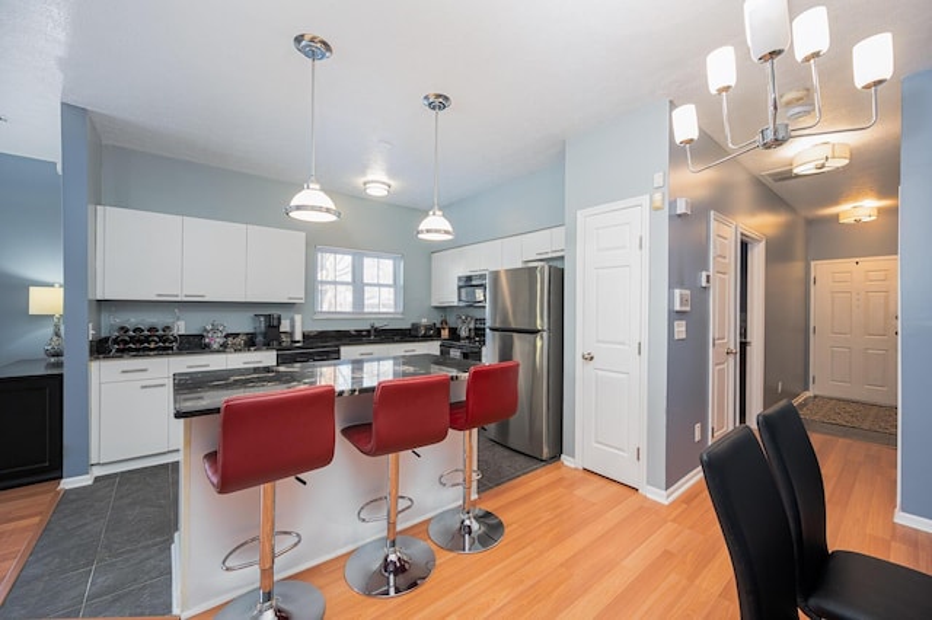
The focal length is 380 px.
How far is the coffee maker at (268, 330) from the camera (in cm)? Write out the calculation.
Endpoints: (267, 313), (267, 347)
Physical size ≈ 38.1 cm
Apparent size = 347 - 313 = 34 px
Depth = focal length × physical size / apparent size = 380 × 38.1 / 34 = 425.8 cm
